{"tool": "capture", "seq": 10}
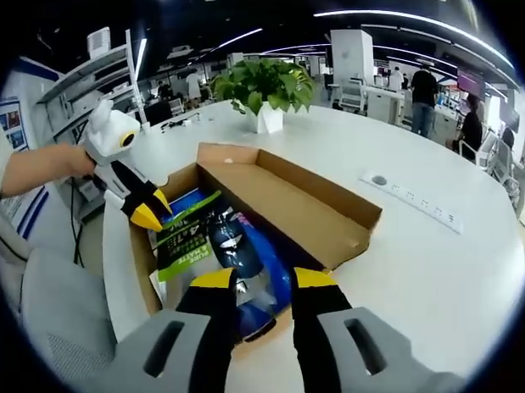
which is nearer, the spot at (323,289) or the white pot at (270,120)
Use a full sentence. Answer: Of the white pot at (270,120) and the spot at (323,289), the one nearer the lens is the spot at (323,289).
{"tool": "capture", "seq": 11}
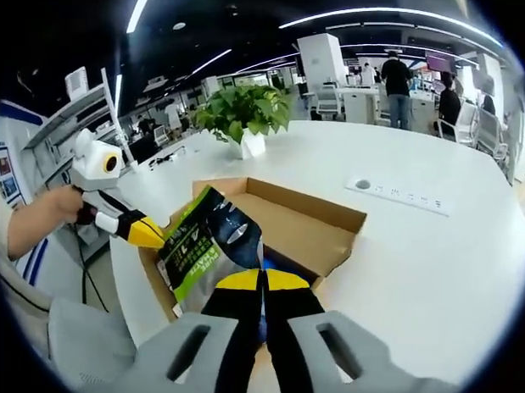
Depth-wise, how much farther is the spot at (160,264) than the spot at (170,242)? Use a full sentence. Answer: Seen from the camera, the spot at (160,264) lies further off than the spot at (170,242) by about 9.6 cm.
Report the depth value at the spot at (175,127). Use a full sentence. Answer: In camera coordinates, the spot at (175,127) has a depth of 475.4 cm.
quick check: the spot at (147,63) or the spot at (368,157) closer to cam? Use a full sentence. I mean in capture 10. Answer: Measured from the camera, the closer of the spot at (147,63) and the spot at (368,157) is the spot at (368,157).
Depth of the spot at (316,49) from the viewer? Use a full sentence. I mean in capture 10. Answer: Looking through the camera, the spot at (316,49) is about 420.1 cm away.
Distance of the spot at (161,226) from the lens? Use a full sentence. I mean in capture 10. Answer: Along the camera's viewing axis, the spot at (161,226) is 21.8 cm out.
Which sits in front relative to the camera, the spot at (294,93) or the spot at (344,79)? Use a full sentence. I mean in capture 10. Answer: Of the spot at (294,93) and the spot at (344,79), the camera is closer to the spot at (294,93).
